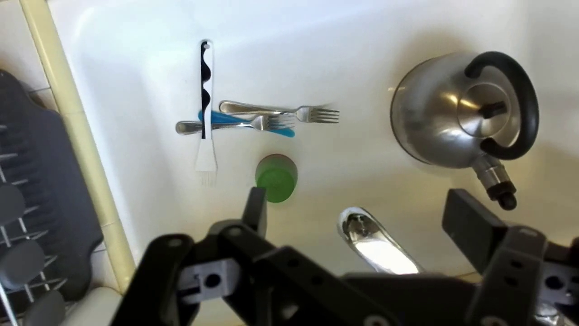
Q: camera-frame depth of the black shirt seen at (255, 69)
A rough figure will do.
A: not in the image
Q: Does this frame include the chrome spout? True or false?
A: true
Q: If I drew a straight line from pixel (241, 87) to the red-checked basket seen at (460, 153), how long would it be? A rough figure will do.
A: red-checked basket not found
